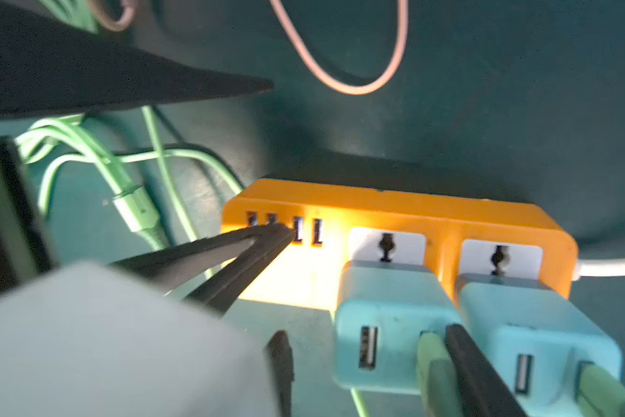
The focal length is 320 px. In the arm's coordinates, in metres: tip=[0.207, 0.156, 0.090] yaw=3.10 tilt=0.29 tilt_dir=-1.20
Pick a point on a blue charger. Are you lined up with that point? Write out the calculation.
Blue charger: pixel (377, 306)
Where the gripper would land: (363, 348)
Gap right in the picture: about 0.004 m
Gap up in the picture: about 0.011 m
Picture right, in the arm's axes = (cos(yaw), sin(yaw)) = (cos(3.10), sin(3.10)) = (-0.999, 0.042)
Picture up, in the arm's axes = (-sin(yaw), cos(yaw)) = (-0.042, -0.999)
Move = gap right * picture right + gap up * picture up = 0.004 * (-0.999, 0.042) + 0.011 * (-0.042, -0.999) = (-0.004, -0.011) m
New position = tip + move = (0.207, 0.156) + (-0.004, -0.011) = (0.203, 0.145) m
Distance to move = sqrt((-0.004)^2 + (-0.011)^2) = 0.012 m
Lined up (within 0.02 m)? 0.012 < 0.02, so yes
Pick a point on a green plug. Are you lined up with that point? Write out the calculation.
Green plug: pixel (435, 375)
Where the gripper would land: (363, 348)
Gap right in the picture: about 0.020 m
Gap up in the picture: about 0.006 m (measured parallel to the ground, though from here the point appears below the landing spot)
Picture right, in the arm's axes = (cos(yaw), sin(yaw)) = (cos(3.10), sin(3.10)) = (-0.999, 0.042)
Picture up, in the arm's axes = (-sin(yaw), cos(yaw)) = (-0.042, -0.999)
Move = gap right * picture right + gap up * picture up = 0.020 * (-0.999, 0.042) + 0.006 * (-0.042, -0.999) = (-0.020, -0.005) m
New position = tip + move = (0.207, 0.156) + (-0.020, -0.005) = (0.187, 0.151) m
Distance to move = sqrt((-0.020)^2 + (-0.005)^2) = 0.021 m
Lined up (within 0.02 m)? 0.021 >= 0.02, so no
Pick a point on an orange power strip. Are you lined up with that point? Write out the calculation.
Orange power strip: pixel (396, 205)
Where the gripper would land: (363, 348)
Gap right in the picture: about 0.009 m
Gap up in the picture: about 0.028 m
Picture right, in the arm's axes = (cos(yaw), sin(yaw)) = (cos(3.10), sin(3.10)) = (-0.999, 0.042)
Picture up, in the arm's axes = (-sin(yaw), cos(yaw)) = (-0.042, -0.999)
Move = gap right * picture right + gap up * picture up = 0.009 * (-0.999, 0.042) + 0.028 * (-0.042, -0.999) = (-0.010, -0.028) m
New position = tip + move = (0.207, 0.156) + (-0.010, -0.028) = (0.197, 0.128) m
Distance to move = sqrt((-0.010)^2 + (-0.028)^2) = 0.030 m
Lined up (within 0.02 m)? 0.030 >= 0.02, so no
